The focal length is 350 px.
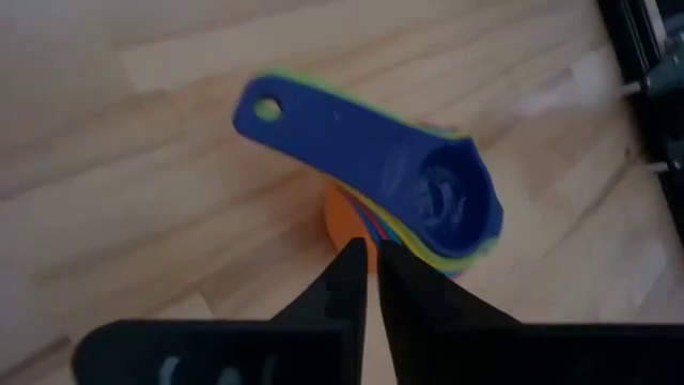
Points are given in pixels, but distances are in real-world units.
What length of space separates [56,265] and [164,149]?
6.7 centimetres

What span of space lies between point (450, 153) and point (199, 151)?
0.126m

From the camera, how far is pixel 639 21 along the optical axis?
0.426 meters

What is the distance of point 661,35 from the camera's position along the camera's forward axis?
17.63 inches

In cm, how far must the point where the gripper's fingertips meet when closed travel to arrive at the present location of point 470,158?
8.8

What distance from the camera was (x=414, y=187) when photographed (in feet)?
0.488

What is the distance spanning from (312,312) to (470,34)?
11.97 inches

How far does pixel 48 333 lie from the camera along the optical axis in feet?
0.460

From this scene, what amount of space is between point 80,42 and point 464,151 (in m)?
0.187

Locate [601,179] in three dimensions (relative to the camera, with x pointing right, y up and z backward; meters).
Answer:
(0.284, 0.018, -0.379)

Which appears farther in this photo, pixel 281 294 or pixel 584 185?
pixel 584 185

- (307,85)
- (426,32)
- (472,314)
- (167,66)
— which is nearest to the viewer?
(472,314)

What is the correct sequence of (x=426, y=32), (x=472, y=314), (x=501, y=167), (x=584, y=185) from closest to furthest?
1. (x=472, y=314)
2. (x=426, y=32)
3. (x=501, y=167)
4. (x=584, y=185)

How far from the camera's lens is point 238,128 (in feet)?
0.421

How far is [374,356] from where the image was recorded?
0.700 ft

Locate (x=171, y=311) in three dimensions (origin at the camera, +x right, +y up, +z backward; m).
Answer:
(-0.082, -0.055, -0.163)

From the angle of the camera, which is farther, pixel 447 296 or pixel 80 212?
pixel 80 212

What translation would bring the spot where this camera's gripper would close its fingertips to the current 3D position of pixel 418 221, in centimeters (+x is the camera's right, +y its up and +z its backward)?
(2.1, 0.8, -3.8)

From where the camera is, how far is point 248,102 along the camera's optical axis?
131 millimetres

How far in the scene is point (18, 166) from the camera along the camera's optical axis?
142 millimetres

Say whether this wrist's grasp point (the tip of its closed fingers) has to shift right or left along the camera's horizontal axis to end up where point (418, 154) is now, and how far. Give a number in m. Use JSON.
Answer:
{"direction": "right", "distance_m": 0.022}

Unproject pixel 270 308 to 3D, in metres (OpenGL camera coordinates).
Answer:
(-0.039, -0.061, -0.186)

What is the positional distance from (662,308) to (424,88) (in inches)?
16.56

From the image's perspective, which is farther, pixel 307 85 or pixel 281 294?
pixel 281 294

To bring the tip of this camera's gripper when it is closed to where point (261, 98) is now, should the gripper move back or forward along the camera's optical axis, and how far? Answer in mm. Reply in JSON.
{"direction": "forward", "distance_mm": 24}

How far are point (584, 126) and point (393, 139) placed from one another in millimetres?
334

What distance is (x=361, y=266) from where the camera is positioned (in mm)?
83
